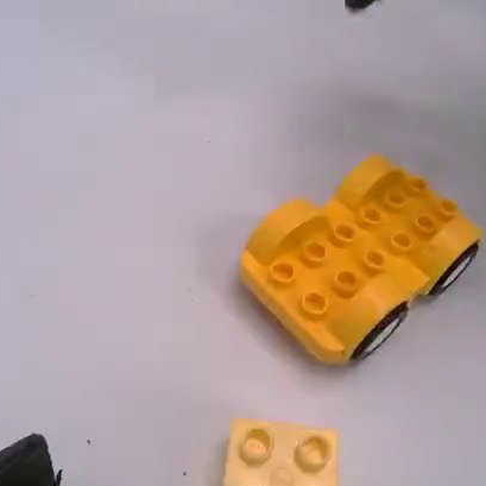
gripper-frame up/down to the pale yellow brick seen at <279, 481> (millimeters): 29 down
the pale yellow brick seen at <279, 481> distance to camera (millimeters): 125
